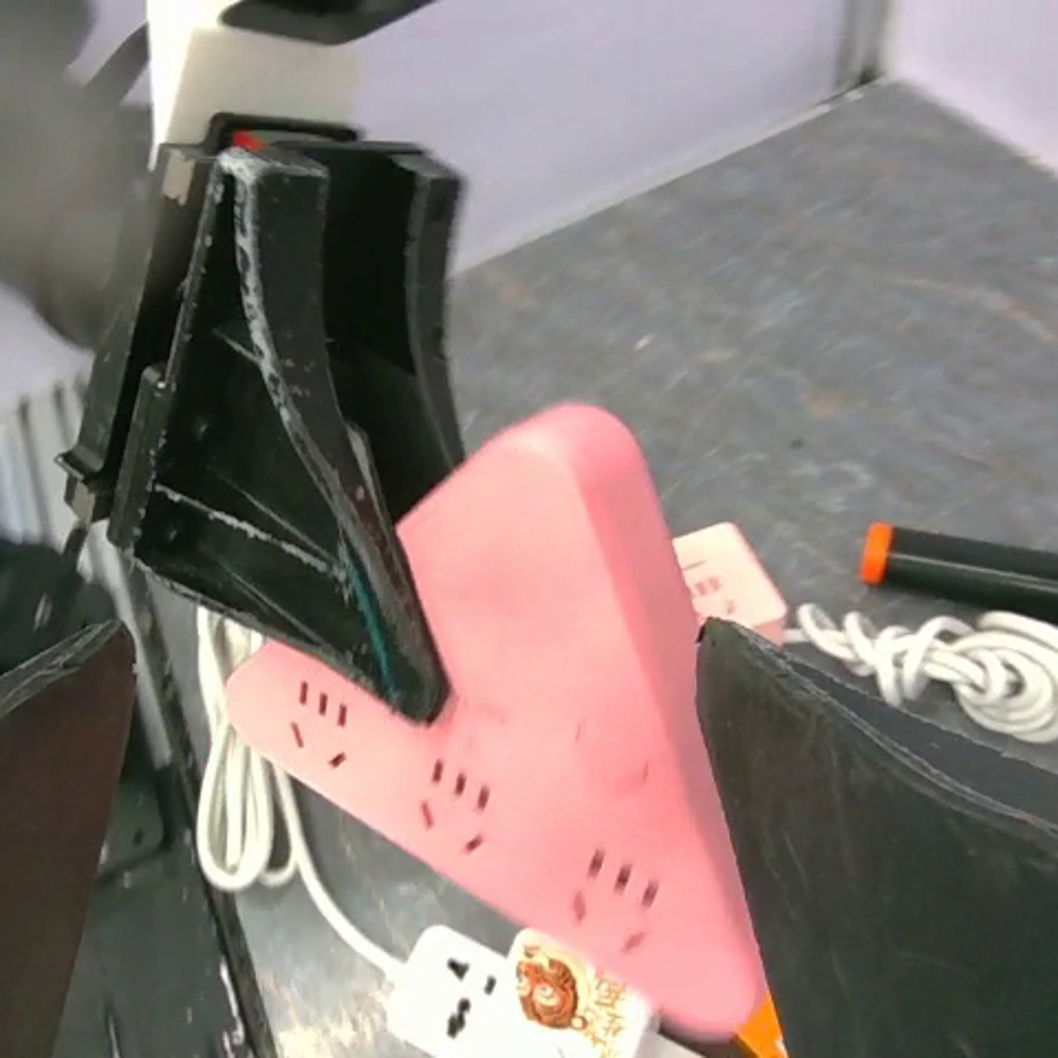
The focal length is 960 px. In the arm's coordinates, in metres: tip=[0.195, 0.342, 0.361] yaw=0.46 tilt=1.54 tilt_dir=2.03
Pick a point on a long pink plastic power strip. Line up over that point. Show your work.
Long pink plastic power strip: pixel (547, 794)
Going straight down, the gripper lands at: (489, 837)
Gap right in the picture ≈ 0.014 m
Gap up in the picture ≈ 0.004 m
Picture right, in the arm's axes = (cos(yaw), sin(yaw)) = (cos(0.46), sin(0.46)) = (0.896, 0.444)
Picture up, in the arm's axes = (-sin(yaw), cos(yaw)) = (-0.444, 0.896)
Move = gap right × picture right + gap up × picture up = 0.014 × (0.896, 0.444) + 0.004 × (-0.444, 0.896) = (0.011, 0.010) m
New position = tip + move = (0.195, 0.342) + (0.011, 0.010) = (0.206, 0.352) m
Distance to move = √(0.011² + 0.010²) = 0.015 m
Lined up already (within 0.02 m)? 0.015 < 0.02, so yes
